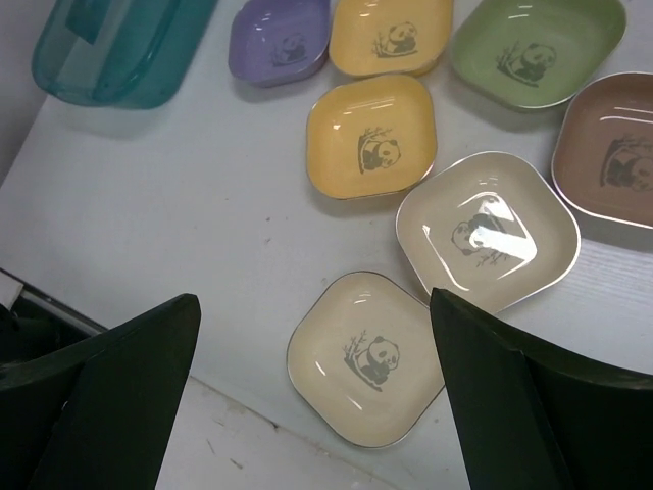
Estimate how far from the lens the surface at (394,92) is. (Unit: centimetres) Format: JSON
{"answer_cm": 45.2}
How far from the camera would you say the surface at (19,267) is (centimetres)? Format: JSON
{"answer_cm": 61.9}
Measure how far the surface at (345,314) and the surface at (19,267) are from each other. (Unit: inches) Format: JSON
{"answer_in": 21.1}
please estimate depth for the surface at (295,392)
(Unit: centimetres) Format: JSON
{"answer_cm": 42.4}
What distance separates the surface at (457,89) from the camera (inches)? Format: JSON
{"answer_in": 17.7}
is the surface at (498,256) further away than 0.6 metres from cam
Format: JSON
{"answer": false}
